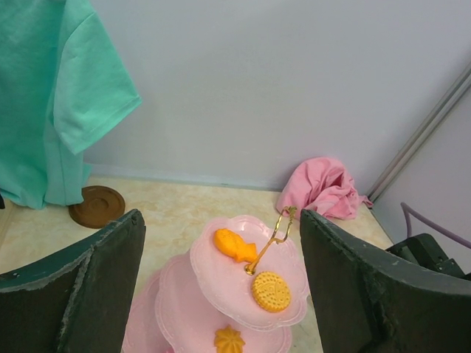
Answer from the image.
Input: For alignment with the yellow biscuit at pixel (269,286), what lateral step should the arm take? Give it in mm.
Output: Right 56 mm
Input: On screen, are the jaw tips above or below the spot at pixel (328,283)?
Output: Above
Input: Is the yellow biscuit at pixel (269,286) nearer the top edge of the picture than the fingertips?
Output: No
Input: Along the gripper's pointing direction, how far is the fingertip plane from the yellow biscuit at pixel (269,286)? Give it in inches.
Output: 2.3 in
